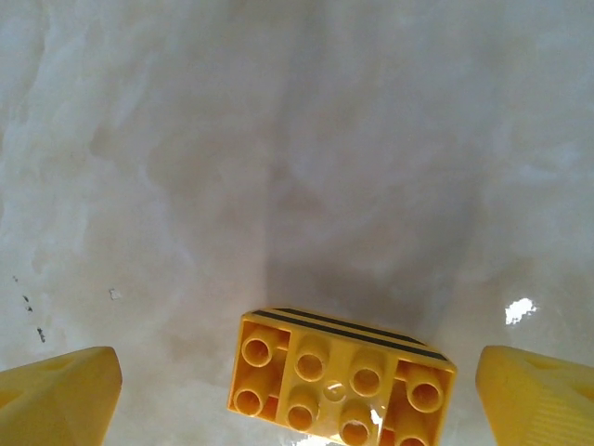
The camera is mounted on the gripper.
[request] depth of the yellow brick at (339,367)
I need it in millimetres. Tell me briefly.
[reply] The depth is 105 mm.
[request] how far is it the yellow brick at (339,367) to the spot at (148,303)
I need it in millimetres. Tell me briefly.
[reply] approx 77 mm
[request] Let me know the depth of the spot at (528,254). I need it in millimetres. Tell me briefly.
[reply] 110 mm from the camera.
[request] Checking: how far is the spot at (79,43) from my camera right now in millimetres? Tell me briefly.
[reply] That's 135 mm.
[request] How far apart are the spot at (79,43) and the spot at (367,137) in real space, point to point in millimetres? Tell me briefly.
[reply] Around 112 mm, point to point.
[request] how far is the spot at (68,67) from the spot at (282,255) in real life
I need it in millimetres. Tell me briefly.
[reply] About 108 mm, straight-line.
[request] Please tell me the depth of the spot at (367,137) as seen from the camera. I need it in millimetres. Tell me briefly.
[reply] Approximately 117 mm.
